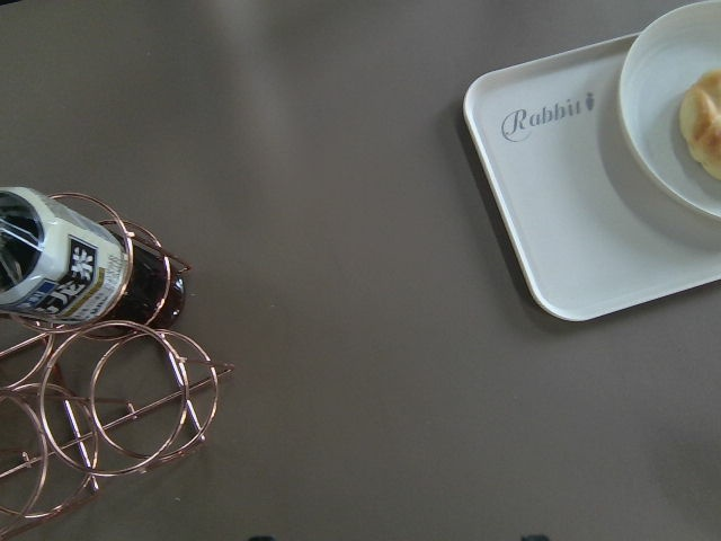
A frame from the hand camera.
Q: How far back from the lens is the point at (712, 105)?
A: 16.3 in
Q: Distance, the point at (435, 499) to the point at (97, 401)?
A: 10.7 in
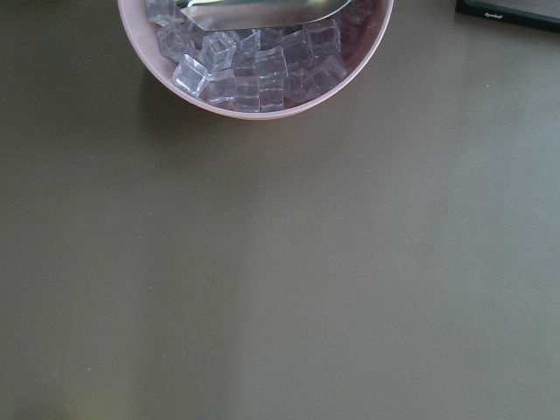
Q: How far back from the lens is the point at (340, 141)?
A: 15.1 in
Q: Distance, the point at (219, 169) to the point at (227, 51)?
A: 4.2 in
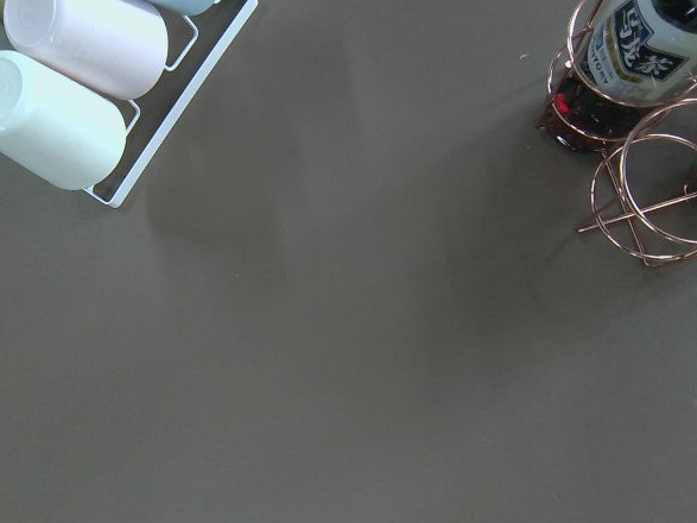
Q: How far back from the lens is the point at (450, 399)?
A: 16.7 in
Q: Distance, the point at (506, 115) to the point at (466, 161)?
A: 1.9 in
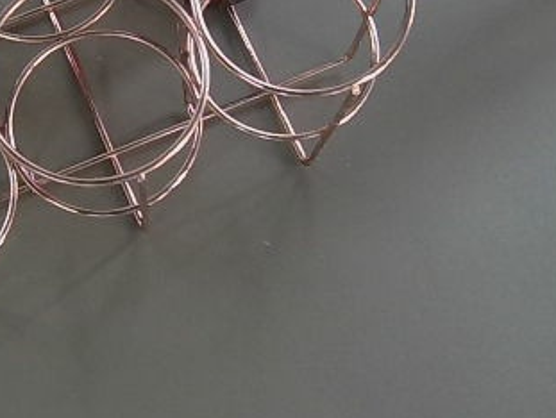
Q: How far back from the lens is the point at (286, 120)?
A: 16.9 in
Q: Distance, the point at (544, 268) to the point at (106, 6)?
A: 9.9 in
